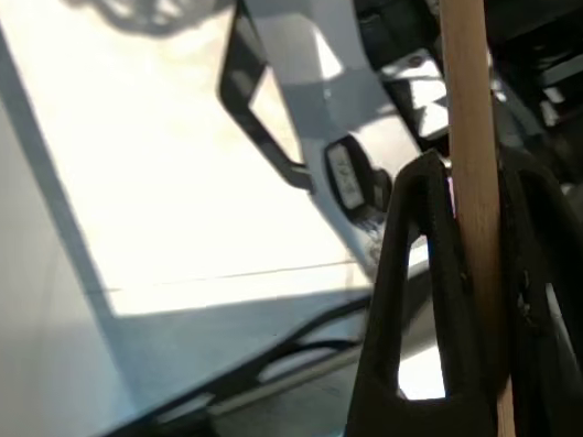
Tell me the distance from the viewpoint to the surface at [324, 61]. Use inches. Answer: 23.2
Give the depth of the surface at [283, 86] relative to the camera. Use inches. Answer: 24.3
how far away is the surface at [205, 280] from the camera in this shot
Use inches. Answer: 44.8
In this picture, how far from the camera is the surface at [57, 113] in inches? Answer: 35.3
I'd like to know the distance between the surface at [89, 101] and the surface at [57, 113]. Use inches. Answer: 1.6
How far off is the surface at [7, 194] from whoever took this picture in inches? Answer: 30.0
